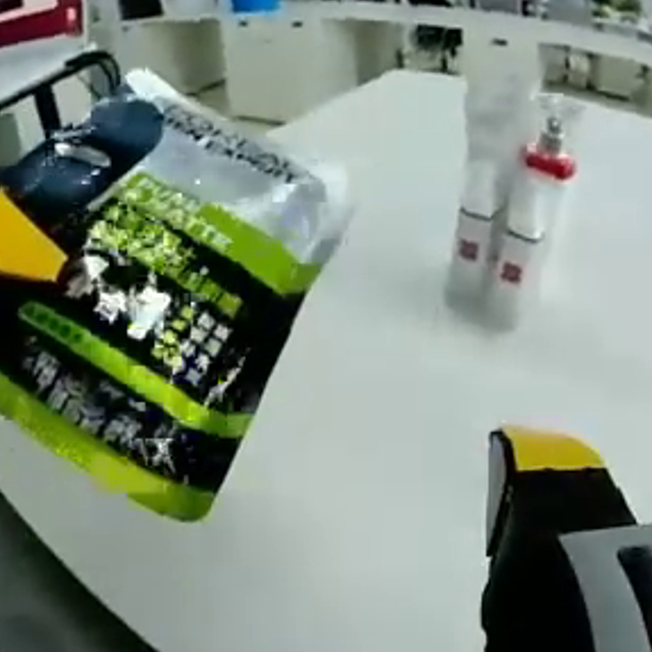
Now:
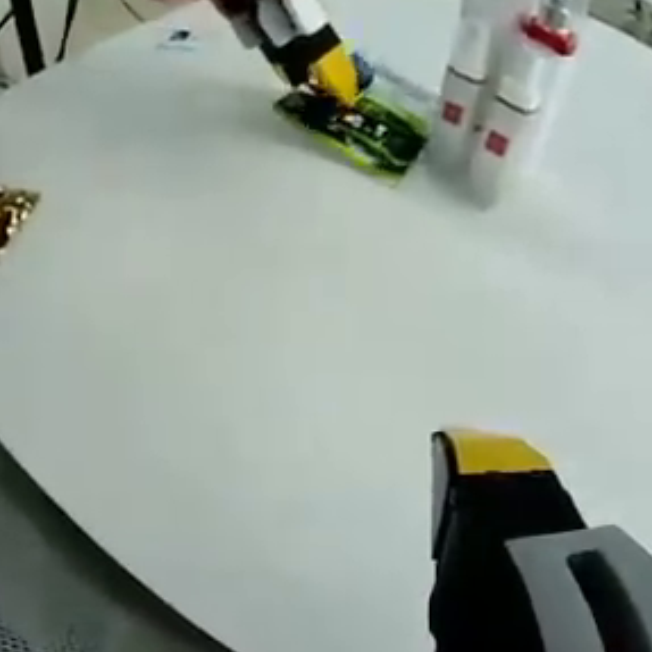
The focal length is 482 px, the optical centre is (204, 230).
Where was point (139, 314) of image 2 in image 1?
hidden
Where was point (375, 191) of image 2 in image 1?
[401, 331]
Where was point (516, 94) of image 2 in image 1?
[524, 225]
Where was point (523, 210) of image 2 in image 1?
[544, 323]
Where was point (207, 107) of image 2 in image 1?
hidden
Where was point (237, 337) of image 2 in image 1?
[283, 478]
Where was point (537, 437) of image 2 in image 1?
hidden
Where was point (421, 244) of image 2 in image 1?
[447, 376]
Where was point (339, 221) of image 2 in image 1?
[371, 364]
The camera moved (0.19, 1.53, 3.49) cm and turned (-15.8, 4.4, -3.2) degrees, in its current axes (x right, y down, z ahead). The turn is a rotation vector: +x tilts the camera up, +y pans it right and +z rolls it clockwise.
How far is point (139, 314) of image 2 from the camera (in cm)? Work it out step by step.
Same point in image 1: hidden, so can't triangulate
Depth by eye ≈ 25.3 cm
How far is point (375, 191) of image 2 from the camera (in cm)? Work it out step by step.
Same point in image 1: (401, 331)
Lens distortion: too large to triangulate
Depth by eye ≈ 31.9 cm
